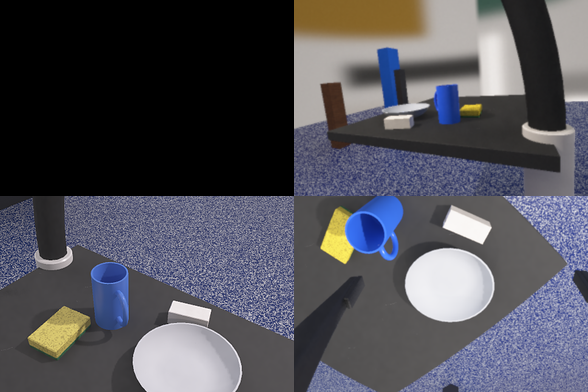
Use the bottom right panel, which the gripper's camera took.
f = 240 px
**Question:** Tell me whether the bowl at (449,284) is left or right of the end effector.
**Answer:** The bowl at (449,284)? left.

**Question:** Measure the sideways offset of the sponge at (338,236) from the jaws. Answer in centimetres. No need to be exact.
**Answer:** That's 25 cm left.

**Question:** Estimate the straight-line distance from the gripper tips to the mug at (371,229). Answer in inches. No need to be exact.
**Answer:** 14 in, roughly.

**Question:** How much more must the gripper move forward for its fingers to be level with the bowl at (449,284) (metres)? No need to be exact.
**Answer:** About 0.33 m.

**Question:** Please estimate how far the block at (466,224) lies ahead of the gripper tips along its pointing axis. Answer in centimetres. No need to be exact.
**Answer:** Estimated 30 cm.

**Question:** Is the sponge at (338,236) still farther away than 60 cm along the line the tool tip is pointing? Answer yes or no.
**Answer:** No

